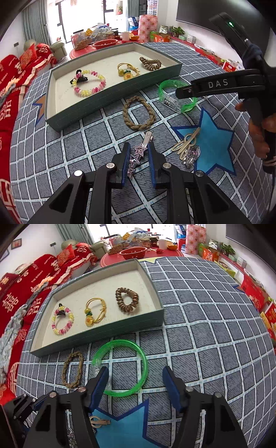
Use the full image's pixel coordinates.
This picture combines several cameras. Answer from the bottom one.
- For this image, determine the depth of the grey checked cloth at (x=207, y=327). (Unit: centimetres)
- 13.6 cm.
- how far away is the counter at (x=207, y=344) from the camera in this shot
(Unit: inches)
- 5.0 in.
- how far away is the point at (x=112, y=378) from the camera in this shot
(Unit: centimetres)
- 13.2 cm.
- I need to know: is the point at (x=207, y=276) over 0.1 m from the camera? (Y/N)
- Y.
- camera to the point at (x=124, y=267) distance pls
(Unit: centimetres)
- 23.4 cm.
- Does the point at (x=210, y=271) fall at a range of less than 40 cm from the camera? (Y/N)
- Y.
